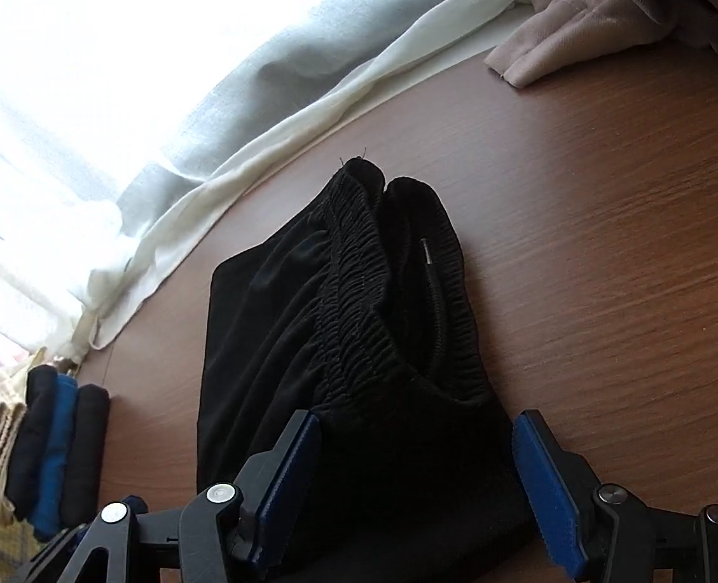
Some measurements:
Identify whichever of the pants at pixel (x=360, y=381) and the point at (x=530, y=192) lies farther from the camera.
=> the point at (x=530, y=192)
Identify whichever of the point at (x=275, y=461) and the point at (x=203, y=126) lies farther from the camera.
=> the point at (x=203, y=126)
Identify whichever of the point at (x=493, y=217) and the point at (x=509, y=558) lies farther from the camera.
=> the point at (x=493, y=217)
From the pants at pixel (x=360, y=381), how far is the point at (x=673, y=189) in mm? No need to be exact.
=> 142 mm
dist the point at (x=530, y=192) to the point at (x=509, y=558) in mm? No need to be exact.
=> 150 mm
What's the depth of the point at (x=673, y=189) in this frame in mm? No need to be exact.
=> 117 mm
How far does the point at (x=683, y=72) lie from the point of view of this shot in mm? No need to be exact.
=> 134 mm
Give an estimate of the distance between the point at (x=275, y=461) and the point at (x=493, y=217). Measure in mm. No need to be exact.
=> 138 mm
